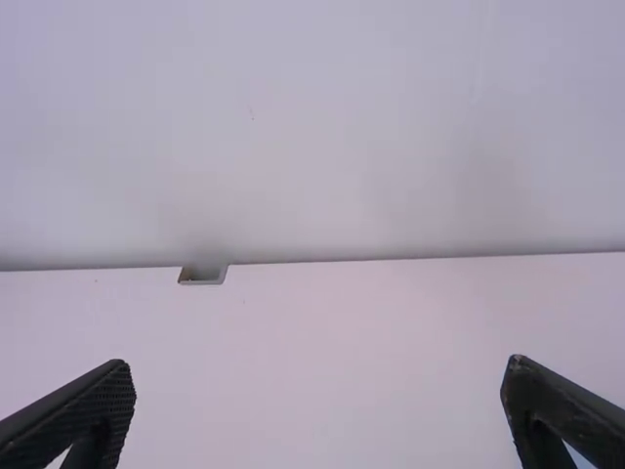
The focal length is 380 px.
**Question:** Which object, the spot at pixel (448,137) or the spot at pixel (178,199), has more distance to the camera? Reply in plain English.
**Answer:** In this photo, of the spot at pixel (448,137) and the spot at pixel (178,199), the more distant one is the spot at pixel (178,199).

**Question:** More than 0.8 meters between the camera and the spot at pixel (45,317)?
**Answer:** no

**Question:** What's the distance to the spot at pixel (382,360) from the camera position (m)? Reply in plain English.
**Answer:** The distance between the lens and the spot at pixel (382,360) is 0.387 meters.

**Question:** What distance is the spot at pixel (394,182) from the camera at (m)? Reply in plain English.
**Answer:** The distance from the camera to the spot at pixel (394,182) comes out to 0.413 meters.

